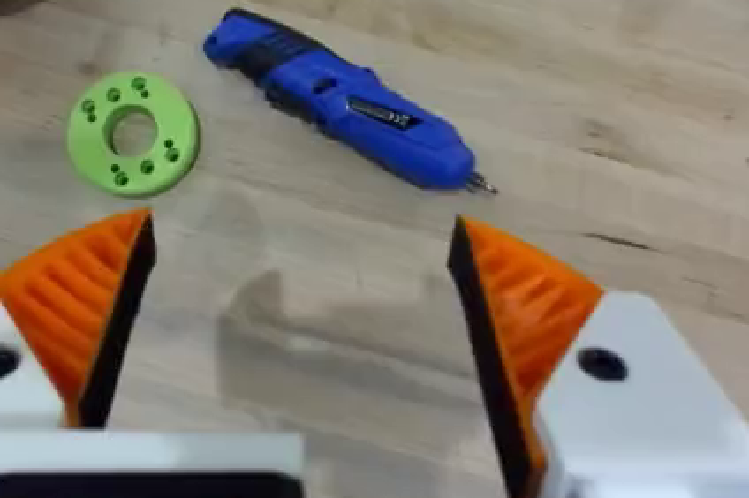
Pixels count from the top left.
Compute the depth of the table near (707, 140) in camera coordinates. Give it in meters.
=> 0.406 m
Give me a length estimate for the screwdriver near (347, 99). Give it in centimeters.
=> 18.4 cm
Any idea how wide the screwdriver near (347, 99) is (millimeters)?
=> 45 mm
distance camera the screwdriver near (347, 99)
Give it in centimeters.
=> 36.9 cm
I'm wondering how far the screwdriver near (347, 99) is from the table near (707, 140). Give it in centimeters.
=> 23.4 cm
